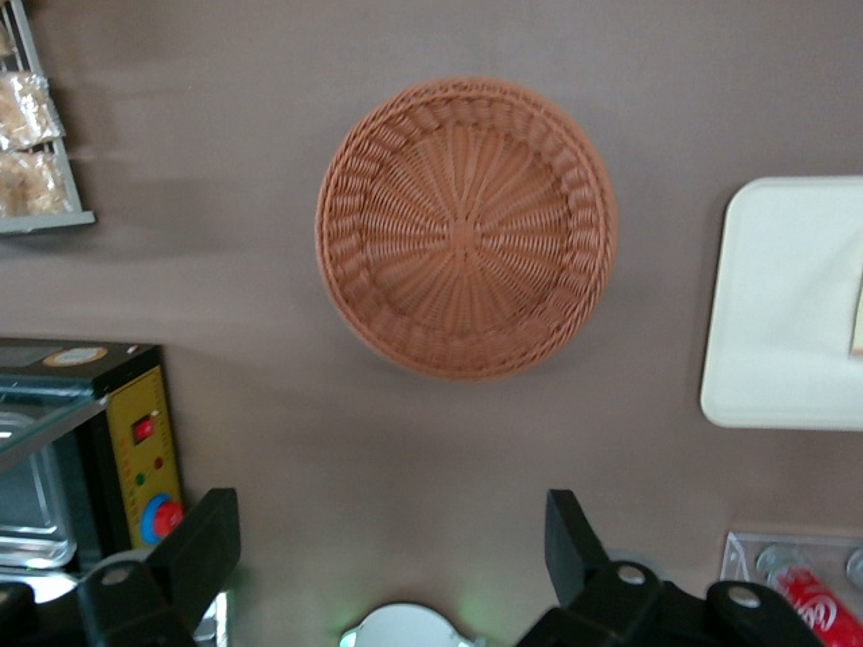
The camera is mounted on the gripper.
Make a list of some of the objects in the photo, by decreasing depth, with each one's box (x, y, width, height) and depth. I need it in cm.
red soda can: [756, 546, 107, 101]; 60.9 cm
clear plastic container: [0, 406, 77, 163]; 59.9 cm
clear packaged bread: [0, 152, 71, 65]; 57.2 cm
black yellow toaster oven: [0, 338, 183, 235]; 55.5 cm
brown wicker basket: [316, 78, 300, 302]; 55.2 cm
white plastic tray: [701, 177, 162, 254]; 53.3 cm

